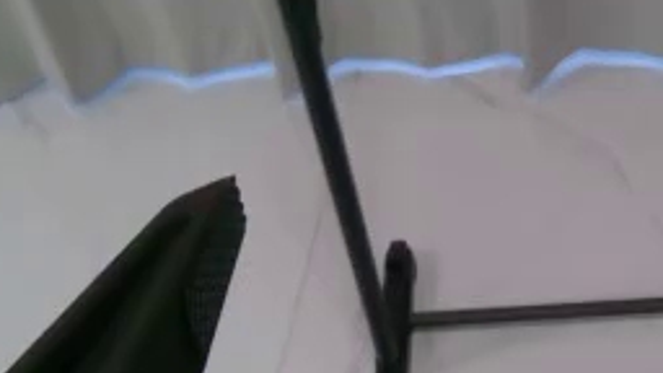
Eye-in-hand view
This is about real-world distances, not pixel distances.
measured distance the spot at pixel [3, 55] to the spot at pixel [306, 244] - 70.3 centimeters.
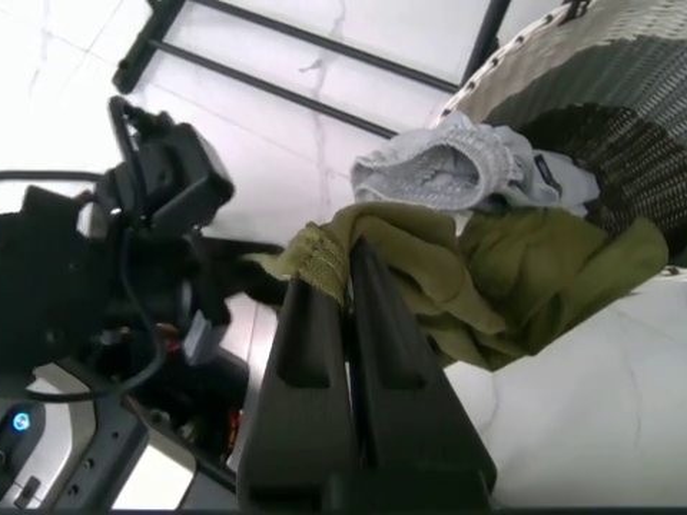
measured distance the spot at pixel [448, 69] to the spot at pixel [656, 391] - 71.9 centimeters.
